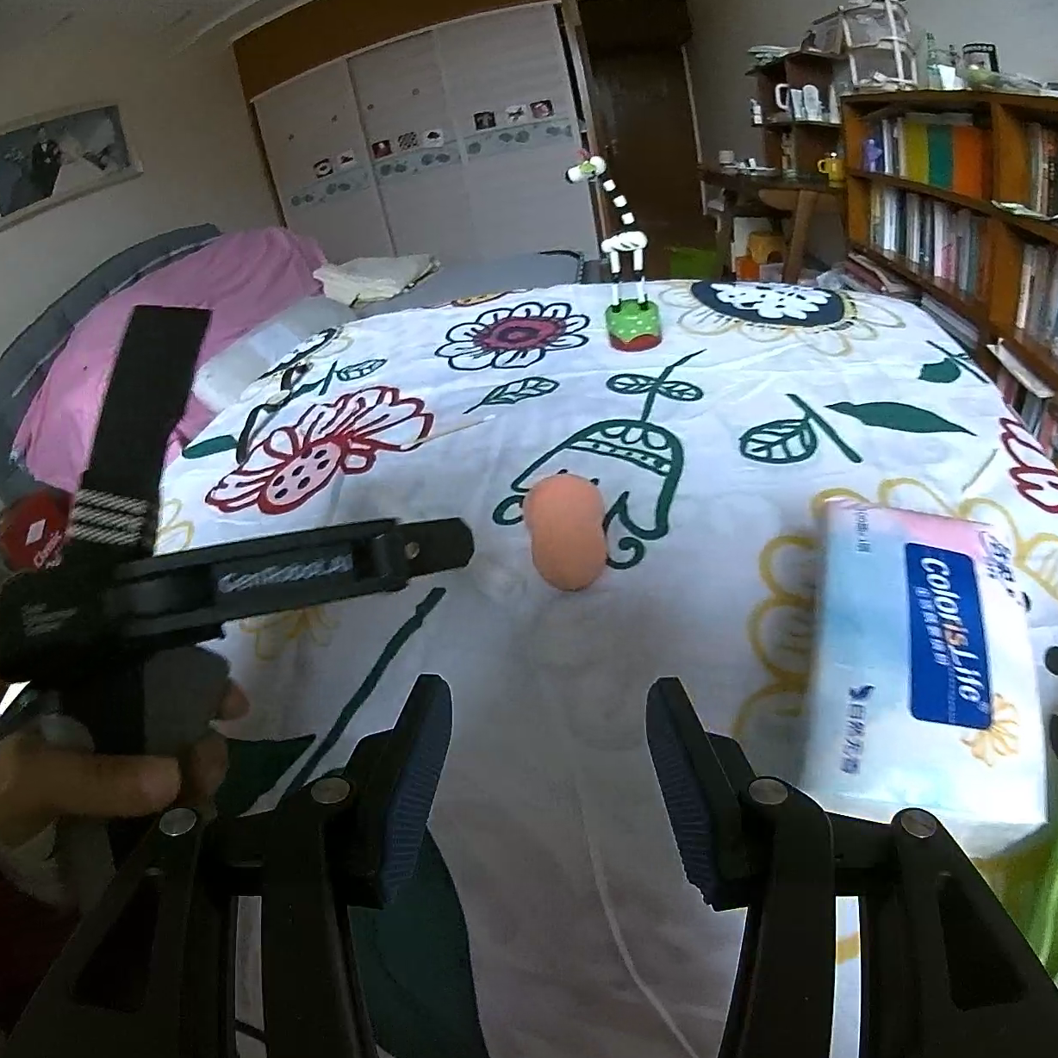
What's the overall length of the peach egg-shaped sponge in meters?
Answer:
0.056
How wide is the peach egg-shaped sponge from the gripper's point of view in meters?
Answer:
0.034
Which of these two is further from the camera: the tissue pack, the peach egg-shaped sponge?
Answer:
peach egg-shaped sponge
Camera distance of the flower-print cloth in meters?
Answer:
0.297
